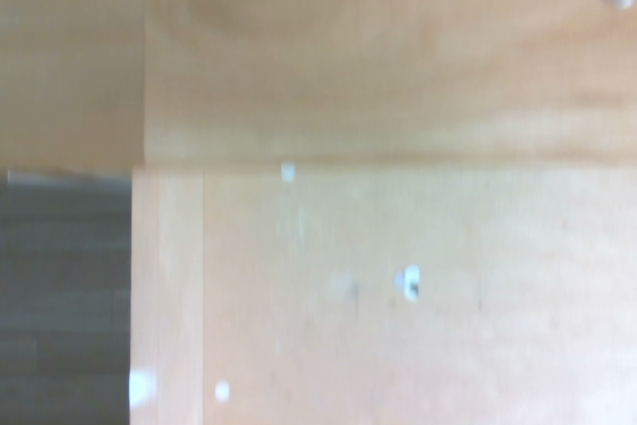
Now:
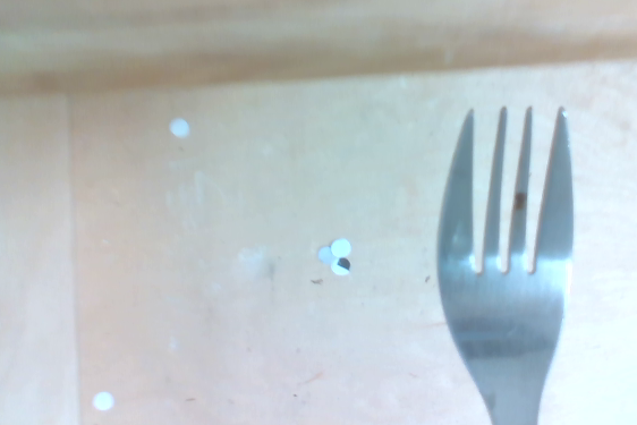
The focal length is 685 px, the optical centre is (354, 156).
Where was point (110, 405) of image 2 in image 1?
[227, 395]
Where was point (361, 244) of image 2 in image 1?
[427, 270]
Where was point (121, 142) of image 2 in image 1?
[242, 184]
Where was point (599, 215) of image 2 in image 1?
[621, 259]
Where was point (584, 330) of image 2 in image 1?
[607, 351]
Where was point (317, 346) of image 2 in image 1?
[391, 354]
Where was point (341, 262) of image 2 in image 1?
[412, 285]
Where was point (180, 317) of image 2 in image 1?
[283, 326]
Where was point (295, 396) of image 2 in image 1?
[371, 393]
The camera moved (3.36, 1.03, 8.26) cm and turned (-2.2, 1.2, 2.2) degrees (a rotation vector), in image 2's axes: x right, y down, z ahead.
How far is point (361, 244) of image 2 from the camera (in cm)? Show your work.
In image 1: (427, 270)
Lens distortion: small
With the camera's turn undone = (427, 270) rotated by (2.2, -1.2, -2.2) degrees = (416, 240)
Disparity in x = 416 − 361 = 55 px
Pixels from centre = 416 − 354 = 62 px
Depth = (focal length × move right − pixels from centre × move ahead) / disparity = (685 × 3.36 − 62 × 8.26) / 55 = (2301.6 − 512.12) / 55 = 1789.48 / 55 = 32.5 cm
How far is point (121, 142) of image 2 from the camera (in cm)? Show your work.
In image 1: (242, 184)
Lens distortion: small
With the camera's turn undone = (242, 184) rotated by (2.2, -1.2, -2.2) degrees = (228, 162)
Disparity in x = 228 − 121 = 107 px
Pixels from centre = 228 − 354 = -126 px
Depth = (focal length × move right − pixels from centre × move ahead) / disparity = (685 × 3.36 − (-126) × 8.26) / 107 = (2301.6 − (-1040.76)) / 107 = 3342.36 / 107 = 31.2 cm
